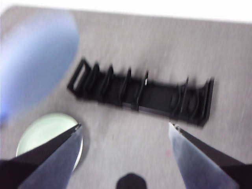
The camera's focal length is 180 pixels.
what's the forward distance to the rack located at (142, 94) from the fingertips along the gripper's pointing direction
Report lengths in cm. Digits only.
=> 41.5
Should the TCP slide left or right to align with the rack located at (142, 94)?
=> right
